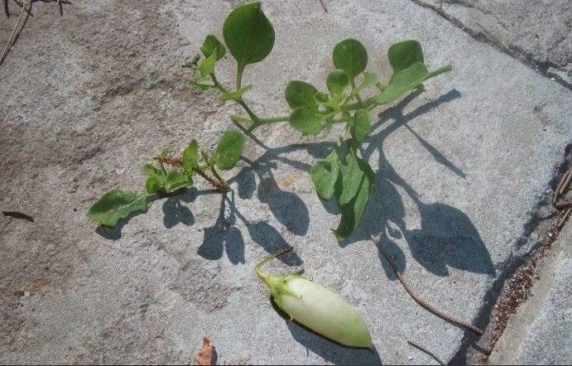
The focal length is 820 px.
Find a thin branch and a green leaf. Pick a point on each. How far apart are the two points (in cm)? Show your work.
Thin branch: pixel (419, 299), depth ~ 13.3 cm
Green leaf: pixel (352, 192), depth ~ 13.7 cm
Difference across the image ~ 2.0 cm
Depth difference = 13.7 - 13.3 = 0.4 cm
Straight-line distance = sqrt(difference across the image**2 + depth difference**2) = sqrt(2.0**2 + 0.4**2) = 2.0 cm
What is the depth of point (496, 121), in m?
0.146
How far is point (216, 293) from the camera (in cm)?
13.4
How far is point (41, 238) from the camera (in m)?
0.141
